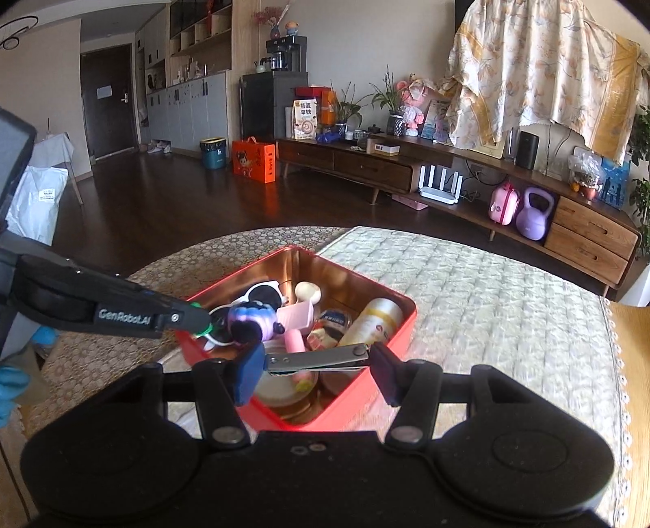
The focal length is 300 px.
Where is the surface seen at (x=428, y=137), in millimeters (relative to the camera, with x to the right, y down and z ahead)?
(695, -894, 1689)

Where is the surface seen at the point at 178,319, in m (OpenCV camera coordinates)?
(-0.080, 0.024, 0.159)

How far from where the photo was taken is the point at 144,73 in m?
3.50

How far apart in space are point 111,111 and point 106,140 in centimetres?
51.4

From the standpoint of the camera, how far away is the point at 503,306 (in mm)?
383

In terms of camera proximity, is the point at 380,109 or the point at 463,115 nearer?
the point at 463,115

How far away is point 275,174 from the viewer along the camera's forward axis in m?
2.31

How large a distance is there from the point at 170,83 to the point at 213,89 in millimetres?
1366

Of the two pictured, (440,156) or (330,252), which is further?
(440,156)

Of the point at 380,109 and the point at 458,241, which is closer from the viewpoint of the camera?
the point at 458,241

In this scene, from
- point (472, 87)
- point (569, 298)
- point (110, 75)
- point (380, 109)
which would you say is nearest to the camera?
point (569, 298)

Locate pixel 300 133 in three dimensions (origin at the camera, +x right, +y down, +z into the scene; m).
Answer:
(-0.136, -1.098, 2.115)

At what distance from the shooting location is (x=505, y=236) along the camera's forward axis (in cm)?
158.2

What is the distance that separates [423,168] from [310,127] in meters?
0.97

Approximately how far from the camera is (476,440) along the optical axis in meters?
0.05

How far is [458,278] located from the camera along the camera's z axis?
0.44 m

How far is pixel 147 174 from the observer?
2783 mm

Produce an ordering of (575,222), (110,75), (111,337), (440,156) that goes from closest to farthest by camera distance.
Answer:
(111,337), (575,222), (440,156), (110,75)

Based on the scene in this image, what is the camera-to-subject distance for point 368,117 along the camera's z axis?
196.0 centimetres

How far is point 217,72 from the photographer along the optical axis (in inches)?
92.27

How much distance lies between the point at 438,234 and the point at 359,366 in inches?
65.00

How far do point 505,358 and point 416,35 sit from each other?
2035 millimetres

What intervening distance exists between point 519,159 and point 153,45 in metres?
4.74
